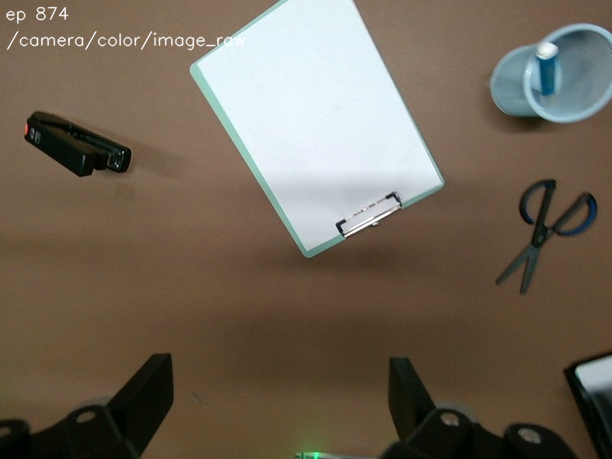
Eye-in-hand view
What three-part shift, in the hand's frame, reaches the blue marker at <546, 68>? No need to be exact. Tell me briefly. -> Approximately 251mm to the right, 197mm up and 224mm forward.
